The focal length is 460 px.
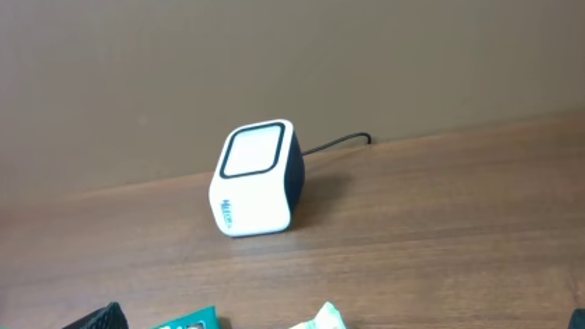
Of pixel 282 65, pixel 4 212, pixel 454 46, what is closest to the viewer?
pixel 454 46

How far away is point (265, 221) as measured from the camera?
49.7cm

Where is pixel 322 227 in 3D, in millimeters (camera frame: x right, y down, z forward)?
(34, 67, 484)

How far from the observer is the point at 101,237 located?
63.8cm

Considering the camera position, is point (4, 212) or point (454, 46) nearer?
point (454, 46)

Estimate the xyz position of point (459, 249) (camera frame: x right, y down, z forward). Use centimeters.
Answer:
(14.6, 7.5, 38.2)

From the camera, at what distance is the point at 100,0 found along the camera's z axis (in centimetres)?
63.3

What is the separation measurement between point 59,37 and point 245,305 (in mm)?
493

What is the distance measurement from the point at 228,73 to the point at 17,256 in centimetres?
38.2

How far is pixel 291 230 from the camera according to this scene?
49.8 cm

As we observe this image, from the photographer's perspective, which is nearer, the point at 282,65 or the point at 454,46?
the point at 454,46

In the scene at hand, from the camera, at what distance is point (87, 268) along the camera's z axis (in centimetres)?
57.3

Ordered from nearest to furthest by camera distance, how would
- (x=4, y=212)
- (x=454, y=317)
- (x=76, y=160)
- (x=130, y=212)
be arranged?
(x=454, y=317) → (x=130, y=212) → (x=76, y=160) → (x=4, y=212)

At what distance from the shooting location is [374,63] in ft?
1.892

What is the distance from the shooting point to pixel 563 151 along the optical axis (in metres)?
0.465

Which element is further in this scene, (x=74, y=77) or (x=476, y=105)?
(x=74, y=77)

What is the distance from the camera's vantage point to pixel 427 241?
1.338 feet

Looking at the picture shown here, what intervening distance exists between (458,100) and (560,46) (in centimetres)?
13.5

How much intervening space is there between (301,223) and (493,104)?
0.958 feet

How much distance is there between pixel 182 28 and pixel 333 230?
34.5 centimetres

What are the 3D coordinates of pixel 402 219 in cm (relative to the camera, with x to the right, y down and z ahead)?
(11.2, 5.5, 45.0)

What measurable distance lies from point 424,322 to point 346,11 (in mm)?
382

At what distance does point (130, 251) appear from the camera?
57.3 centimetres
